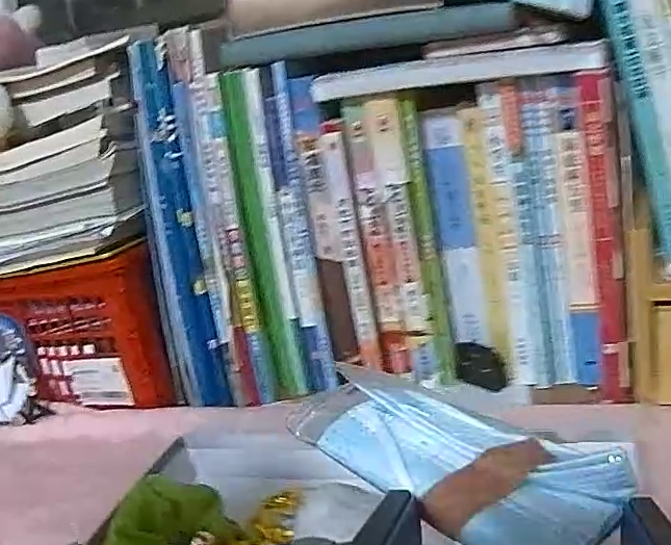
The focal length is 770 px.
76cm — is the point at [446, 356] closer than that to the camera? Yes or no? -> yes
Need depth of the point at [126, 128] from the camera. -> 57.0cm
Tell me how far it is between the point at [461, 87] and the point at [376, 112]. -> 6.2cm
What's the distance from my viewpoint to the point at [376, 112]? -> 53.6cm
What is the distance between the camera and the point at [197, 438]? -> 51.2cm
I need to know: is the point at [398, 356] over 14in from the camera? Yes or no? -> yes
